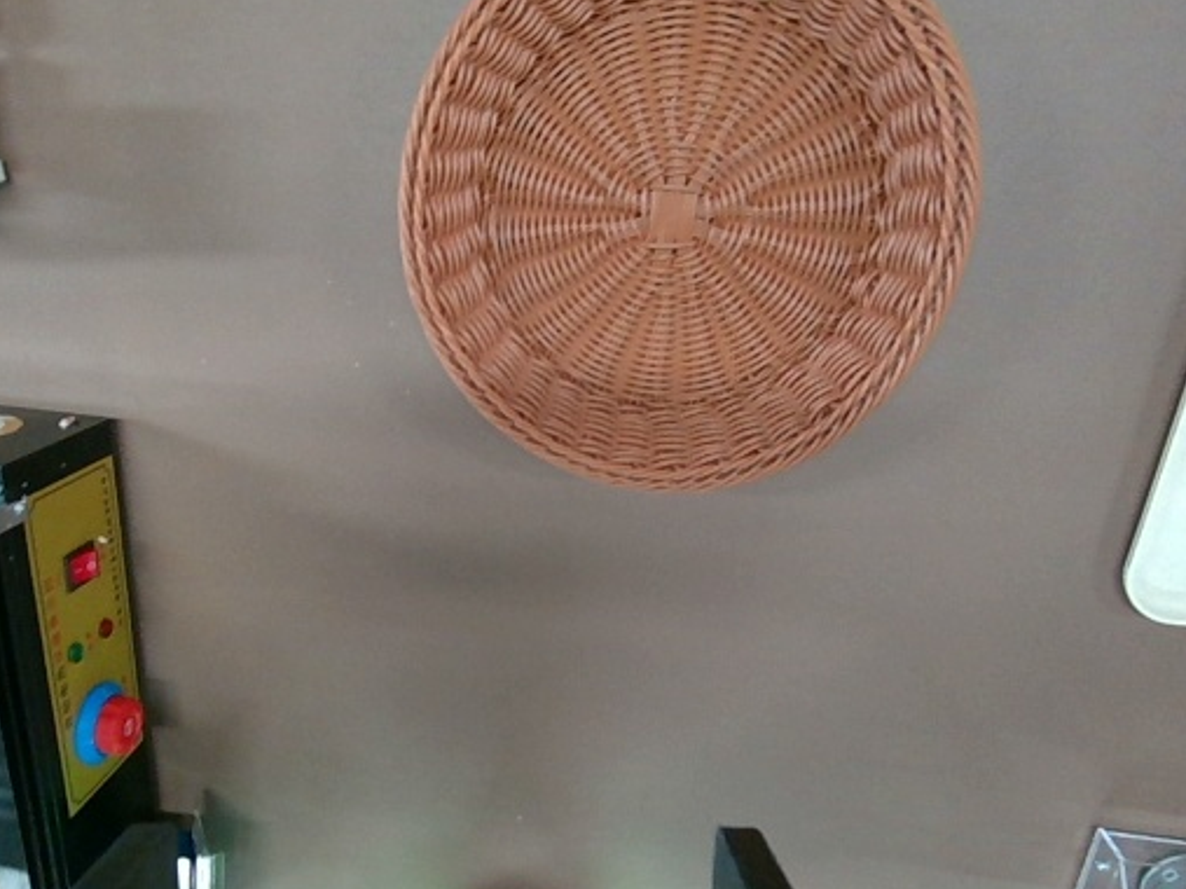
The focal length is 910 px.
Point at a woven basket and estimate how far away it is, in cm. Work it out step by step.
Pixel: (688, 197)
Edges: (403, 232), (971, 232)
Span in pixels = 971 - 403 = 568 px
True span ≈ 28.9 cm
Depth = focal length · true span / span in pixels = 910 · 28.9 / 568 = 46.3 cm
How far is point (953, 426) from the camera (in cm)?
53.4
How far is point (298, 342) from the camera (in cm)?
57.6
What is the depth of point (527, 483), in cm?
58.9
